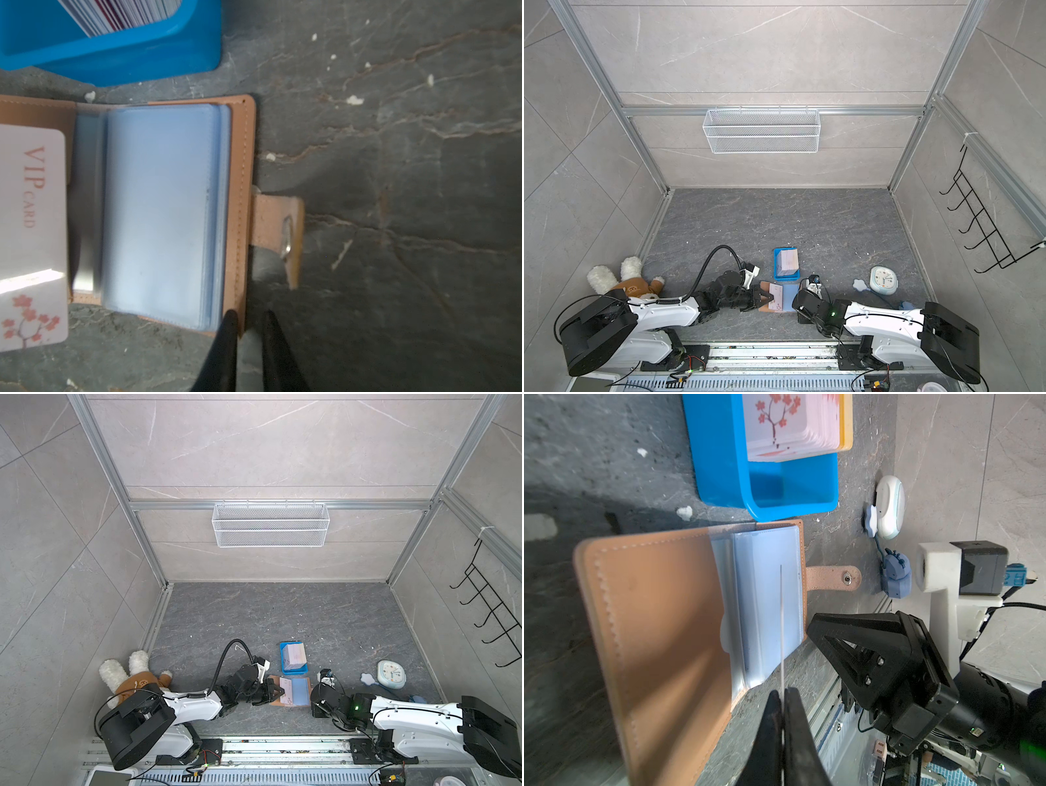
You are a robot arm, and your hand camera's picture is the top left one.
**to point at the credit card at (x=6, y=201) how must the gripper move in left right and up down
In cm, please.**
10.2 cm left, then 4.5 cm up

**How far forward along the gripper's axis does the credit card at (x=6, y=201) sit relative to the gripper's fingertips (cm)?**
1.6 cm

